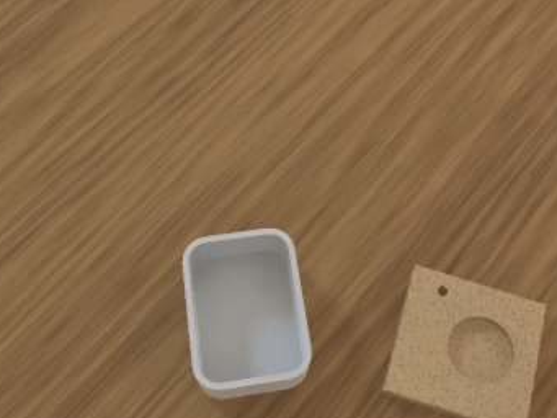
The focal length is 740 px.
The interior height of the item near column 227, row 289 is 25 mm.
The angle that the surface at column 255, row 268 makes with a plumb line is 90°.
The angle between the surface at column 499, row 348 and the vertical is 89°.
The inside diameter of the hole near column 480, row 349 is 32 mm.
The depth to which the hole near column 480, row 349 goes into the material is 5 mm.
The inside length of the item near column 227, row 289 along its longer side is 66 mm.
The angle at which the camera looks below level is 68°.
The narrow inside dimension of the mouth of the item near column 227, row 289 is 48 mm.
